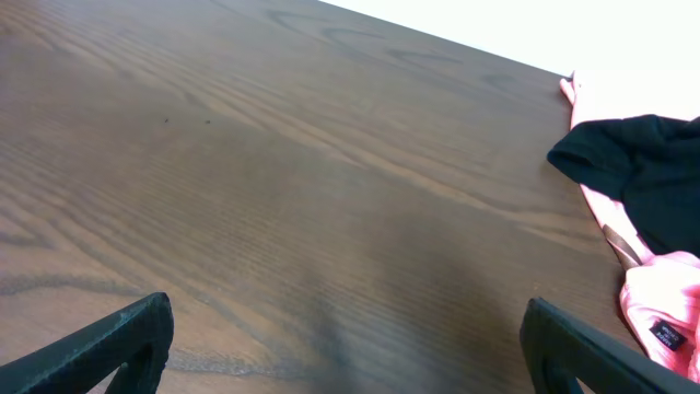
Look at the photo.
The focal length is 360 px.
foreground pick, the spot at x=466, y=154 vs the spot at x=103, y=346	the spot at x=103, y=346
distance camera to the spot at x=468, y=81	47.0 centimeters
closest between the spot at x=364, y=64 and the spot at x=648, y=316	the spot at x=648, y=316
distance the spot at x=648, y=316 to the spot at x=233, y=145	34.7 centimeters
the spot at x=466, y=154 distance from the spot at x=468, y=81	15.8 centimeters
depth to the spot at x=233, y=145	32.4 centimeters
